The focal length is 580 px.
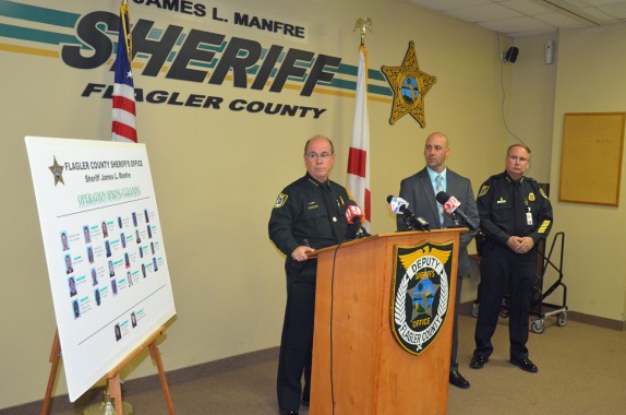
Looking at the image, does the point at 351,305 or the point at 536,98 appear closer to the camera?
the point at 351,305

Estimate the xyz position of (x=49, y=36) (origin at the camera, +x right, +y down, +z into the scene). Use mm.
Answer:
(-1482, -960, 3278)

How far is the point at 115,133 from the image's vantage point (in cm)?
337

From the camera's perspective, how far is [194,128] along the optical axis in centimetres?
396

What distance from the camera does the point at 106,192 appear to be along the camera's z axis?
7.92ft

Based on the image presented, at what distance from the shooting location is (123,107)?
3.38 meters

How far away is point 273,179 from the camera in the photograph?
14.7 ft

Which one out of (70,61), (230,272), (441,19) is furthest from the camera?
(441,19)

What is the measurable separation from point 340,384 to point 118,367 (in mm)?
1103

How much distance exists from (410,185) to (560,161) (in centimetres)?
301

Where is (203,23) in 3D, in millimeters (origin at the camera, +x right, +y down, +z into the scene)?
(-739, -1240, 3929)

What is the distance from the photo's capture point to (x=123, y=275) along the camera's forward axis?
8.14ft

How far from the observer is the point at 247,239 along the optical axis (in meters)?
4.35

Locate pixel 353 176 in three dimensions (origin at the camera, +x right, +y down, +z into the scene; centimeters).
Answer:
(33, -25, 468)

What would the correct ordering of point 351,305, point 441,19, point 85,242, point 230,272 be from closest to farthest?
point 85,242 → point 351,305 → point 230,272 → point 441,19

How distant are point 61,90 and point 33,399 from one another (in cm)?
178

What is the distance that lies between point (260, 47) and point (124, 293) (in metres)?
2.37

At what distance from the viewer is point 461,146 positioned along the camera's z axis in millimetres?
6267

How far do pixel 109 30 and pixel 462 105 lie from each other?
12.8ft

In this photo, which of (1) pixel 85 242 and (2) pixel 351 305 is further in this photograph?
(2) pixel 351 305

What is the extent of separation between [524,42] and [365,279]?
5029 mm

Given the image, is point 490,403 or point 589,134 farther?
point 589,134

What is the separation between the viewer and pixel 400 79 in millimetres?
5429
